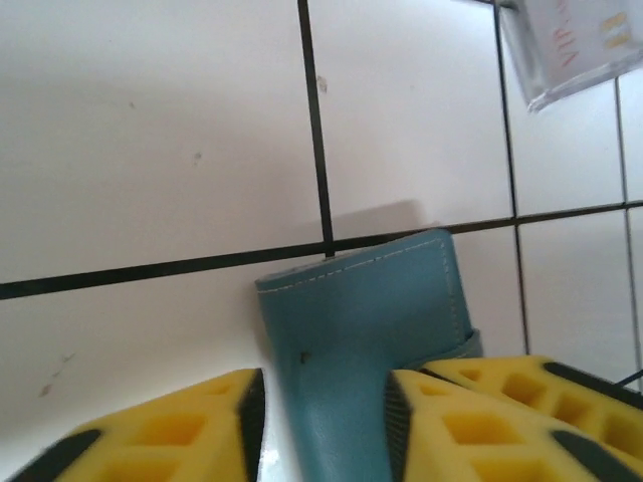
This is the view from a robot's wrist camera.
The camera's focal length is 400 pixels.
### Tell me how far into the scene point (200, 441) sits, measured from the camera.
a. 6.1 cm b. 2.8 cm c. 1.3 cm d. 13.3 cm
a

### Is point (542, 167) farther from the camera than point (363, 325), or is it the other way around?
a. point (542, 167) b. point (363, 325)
a

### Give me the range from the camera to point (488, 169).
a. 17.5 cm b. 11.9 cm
a

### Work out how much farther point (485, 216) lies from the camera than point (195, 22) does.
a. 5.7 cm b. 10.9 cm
a

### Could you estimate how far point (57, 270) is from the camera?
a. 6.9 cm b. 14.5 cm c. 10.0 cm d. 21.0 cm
c

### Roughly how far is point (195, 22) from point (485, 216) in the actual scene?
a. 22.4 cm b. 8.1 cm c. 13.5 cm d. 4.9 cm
c

